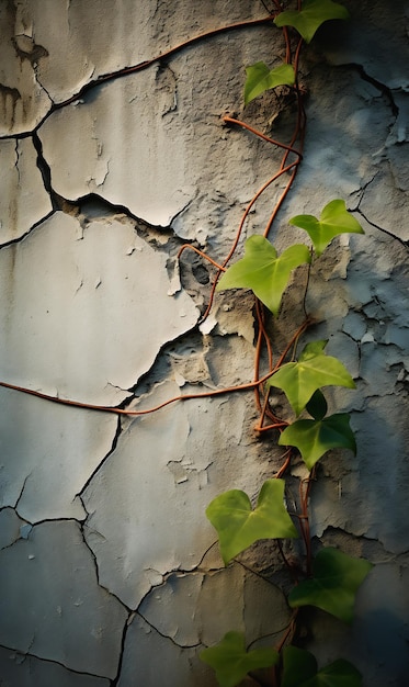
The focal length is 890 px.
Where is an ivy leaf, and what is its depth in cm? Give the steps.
Position in the image: (264, 270)
Endpoints: (217, 290), (309, 252)
Size in the image = √((309 − 217)² + (290 − 252)²) = 100 px
Physical size ≈ 6.4 cm
Distance from the camera = focal length × physical size ÷ size in the image = 890 × 6.4 ÷ 100 = 57.0 cm
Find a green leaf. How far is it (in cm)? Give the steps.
Position in the image: (250, 520)
Endpoints: (216, 529), (284, 507)
Size in the image = √((284 − 216)² + (529 − 507)²) = 71 px
Physical size ≈ 4.5 cm
Distance from the camera = focal length × physical size ÷ size in the image = 890 × 4.5 ÷ 71 = 56.4 cm
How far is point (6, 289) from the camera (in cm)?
62.3
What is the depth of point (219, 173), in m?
0.62
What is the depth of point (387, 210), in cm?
60.9
